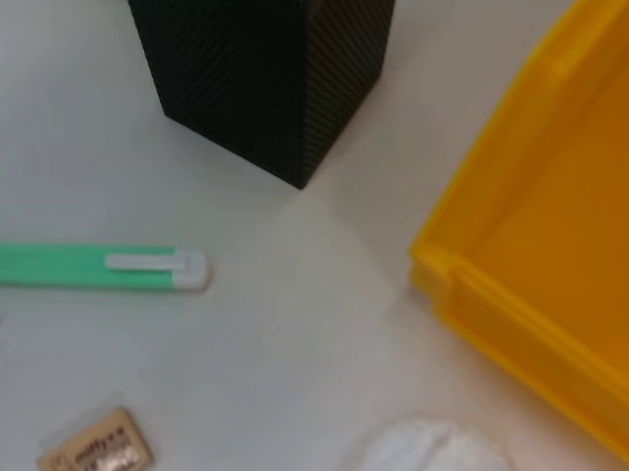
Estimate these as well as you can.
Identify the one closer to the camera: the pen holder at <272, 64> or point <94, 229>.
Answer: The pen holder at <272, 64>
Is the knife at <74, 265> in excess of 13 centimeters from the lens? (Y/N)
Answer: Y
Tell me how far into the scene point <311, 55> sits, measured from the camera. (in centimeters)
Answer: ~20.4 centimeters
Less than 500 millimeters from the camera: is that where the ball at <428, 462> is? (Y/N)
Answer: Y
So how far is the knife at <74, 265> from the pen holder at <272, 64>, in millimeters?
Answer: ~110 millimeters
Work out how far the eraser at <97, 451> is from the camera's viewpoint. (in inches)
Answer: ~8.9 inches
